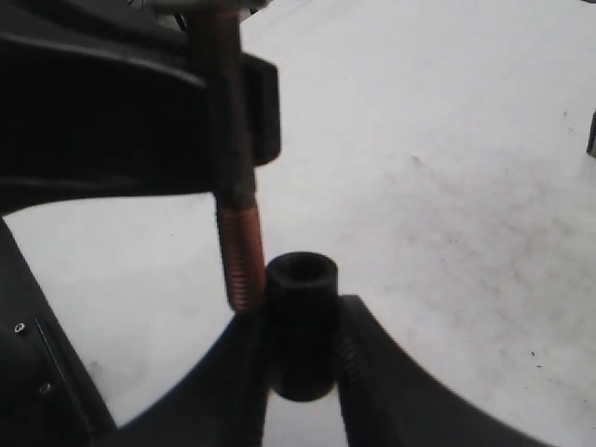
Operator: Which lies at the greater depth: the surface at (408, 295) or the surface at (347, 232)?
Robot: the surface at (347, 232)
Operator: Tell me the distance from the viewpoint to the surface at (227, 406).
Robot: 7.0 centimeters
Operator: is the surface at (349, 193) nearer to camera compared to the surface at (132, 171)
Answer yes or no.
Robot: no
